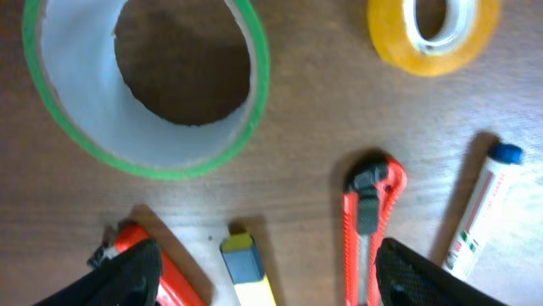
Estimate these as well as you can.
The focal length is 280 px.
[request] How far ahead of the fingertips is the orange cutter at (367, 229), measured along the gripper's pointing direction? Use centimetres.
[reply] The orange cutter at (367, 229): 6.7 cm.
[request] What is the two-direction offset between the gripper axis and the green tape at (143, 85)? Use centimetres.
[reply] Just 7.1 cm left and 3.9 cm up.
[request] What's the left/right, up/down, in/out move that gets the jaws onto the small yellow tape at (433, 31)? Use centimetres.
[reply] The fingertips need to go 8.3 cm right, 6.7 cm up and 8.2 cm forward.
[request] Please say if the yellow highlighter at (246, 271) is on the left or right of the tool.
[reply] Left!
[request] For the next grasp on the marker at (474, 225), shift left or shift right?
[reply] Right, I think.
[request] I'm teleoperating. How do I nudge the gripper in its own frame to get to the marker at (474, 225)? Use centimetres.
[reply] The TCP reaches the marker at (474, 225) after a tool-frame translation of 13.0 cm right, 4.6 cm down and 6.6 cm forward.
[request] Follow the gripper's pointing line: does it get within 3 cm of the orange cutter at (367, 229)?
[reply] nope
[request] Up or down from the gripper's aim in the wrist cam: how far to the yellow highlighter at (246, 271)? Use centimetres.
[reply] Roughly 8.4 cm down.
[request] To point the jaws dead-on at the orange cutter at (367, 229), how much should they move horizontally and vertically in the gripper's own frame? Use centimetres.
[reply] Aligning the claw with the orange cutter at (367, 229) in gripper coordinates takes 6.3 cm right and 5.0 cm down.
